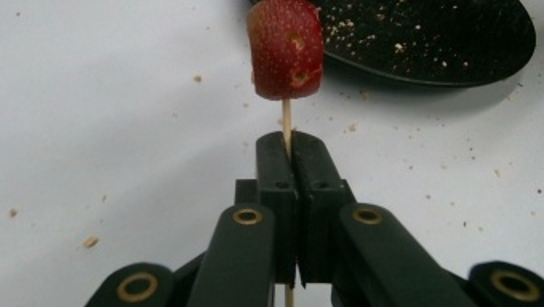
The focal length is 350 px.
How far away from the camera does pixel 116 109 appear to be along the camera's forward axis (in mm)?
171

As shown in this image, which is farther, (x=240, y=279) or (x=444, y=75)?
(x=444, y=75)

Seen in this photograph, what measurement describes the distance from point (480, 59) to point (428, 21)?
51mm

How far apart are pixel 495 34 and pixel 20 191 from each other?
0.295m

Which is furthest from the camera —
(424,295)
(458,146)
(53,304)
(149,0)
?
(149,0)

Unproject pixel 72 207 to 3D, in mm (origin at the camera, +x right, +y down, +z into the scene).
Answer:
(-82, 22, 139)

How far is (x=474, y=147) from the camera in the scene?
0.198m

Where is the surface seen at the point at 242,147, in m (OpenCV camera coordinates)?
(-0.015, -0.003, 0.171)

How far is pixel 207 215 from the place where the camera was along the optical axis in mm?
148

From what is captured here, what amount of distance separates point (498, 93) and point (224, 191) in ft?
0.628

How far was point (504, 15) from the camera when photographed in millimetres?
255

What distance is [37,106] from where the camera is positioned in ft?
0.538

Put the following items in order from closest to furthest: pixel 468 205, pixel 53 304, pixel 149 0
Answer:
1. pixel 53 304
2. pixel 468 205
3. pixel 149 0

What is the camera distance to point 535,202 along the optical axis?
0.599ft

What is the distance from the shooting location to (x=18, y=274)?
0.122 m

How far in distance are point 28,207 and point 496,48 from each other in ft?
0.908

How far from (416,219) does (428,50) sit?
12.1cm

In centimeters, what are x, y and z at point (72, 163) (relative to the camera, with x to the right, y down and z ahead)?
(-8.9, 0.5, 15.0)

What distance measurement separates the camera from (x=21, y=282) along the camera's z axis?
12.0 centimetres

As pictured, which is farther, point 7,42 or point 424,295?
point 7,42

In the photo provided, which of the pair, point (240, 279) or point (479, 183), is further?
point (479, 183)

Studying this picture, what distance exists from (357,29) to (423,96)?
0.200 ft

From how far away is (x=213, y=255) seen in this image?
0.201ft
